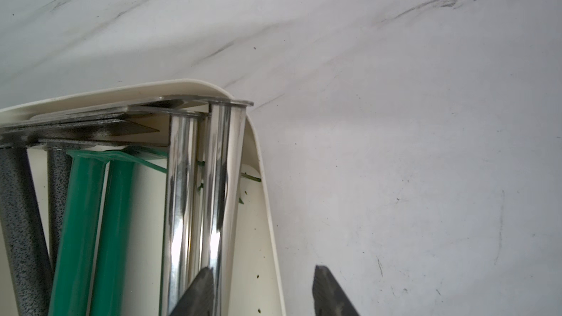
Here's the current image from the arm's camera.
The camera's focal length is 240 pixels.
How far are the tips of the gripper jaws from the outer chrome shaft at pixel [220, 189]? 65 mm away.
